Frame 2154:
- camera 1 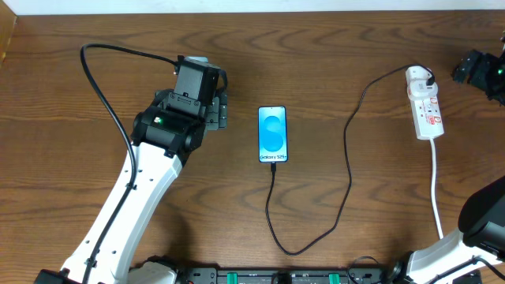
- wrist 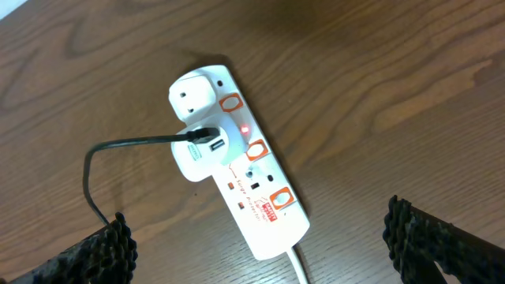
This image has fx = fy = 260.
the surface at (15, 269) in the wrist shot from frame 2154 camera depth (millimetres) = 341
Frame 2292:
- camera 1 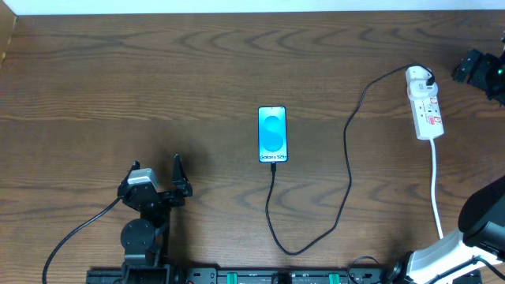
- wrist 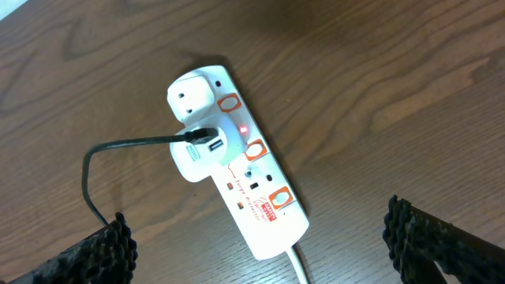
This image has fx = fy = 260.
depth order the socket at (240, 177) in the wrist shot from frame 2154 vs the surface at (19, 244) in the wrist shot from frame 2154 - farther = surface at (19, 244) in the wrist shot from frame 2154
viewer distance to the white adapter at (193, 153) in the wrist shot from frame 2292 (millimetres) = 236
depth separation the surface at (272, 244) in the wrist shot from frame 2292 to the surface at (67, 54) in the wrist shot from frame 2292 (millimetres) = 73
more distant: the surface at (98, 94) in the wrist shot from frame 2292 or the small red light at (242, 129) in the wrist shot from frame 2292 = surface at (98, 94) in the wrist shot from frame 2292
